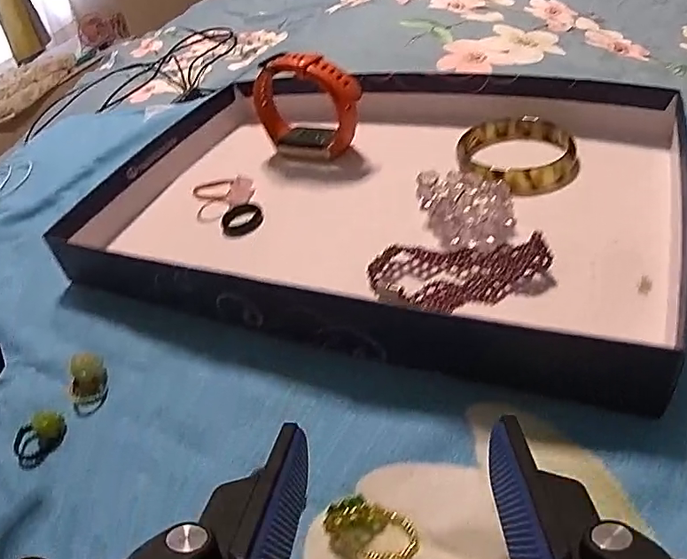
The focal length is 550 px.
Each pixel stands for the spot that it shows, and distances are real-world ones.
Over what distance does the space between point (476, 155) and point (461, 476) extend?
0.182 m

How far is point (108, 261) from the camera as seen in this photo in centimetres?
23.8

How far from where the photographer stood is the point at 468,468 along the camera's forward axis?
0.150 metres

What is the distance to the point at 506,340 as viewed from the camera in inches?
5.95

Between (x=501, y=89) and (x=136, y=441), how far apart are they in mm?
257

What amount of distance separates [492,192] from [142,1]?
266.0cm

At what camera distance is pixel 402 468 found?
0.510ft

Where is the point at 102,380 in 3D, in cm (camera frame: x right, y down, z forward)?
(-10.5, 4.2, 21.6)

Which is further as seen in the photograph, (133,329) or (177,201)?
(177,201)

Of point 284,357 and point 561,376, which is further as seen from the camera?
point 284,357

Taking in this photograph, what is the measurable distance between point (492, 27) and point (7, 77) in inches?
87.57

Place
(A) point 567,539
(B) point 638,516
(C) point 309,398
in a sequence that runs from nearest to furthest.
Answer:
(A) point 567,539 < (B) point 638,516 < (C) point 309,398

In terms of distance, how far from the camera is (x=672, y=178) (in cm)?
22.6

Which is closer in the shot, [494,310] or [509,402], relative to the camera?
[509,402]

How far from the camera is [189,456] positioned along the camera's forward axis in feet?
0.584

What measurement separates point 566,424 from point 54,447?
0.194m

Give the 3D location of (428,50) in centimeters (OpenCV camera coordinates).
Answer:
(8.7, -24.8, 54.6)

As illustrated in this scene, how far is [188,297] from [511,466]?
160 mm

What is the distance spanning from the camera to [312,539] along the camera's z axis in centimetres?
14.5

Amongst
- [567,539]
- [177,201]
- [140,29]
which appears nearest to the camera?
[567,539]

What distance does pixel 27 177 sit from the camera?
1.451 ft

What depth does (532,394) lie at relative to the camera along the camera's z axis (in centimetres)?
16.2

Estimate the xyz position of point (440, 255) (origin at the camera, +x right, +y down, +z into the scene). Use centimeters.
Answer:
(3.9, -1.0, 22.0)
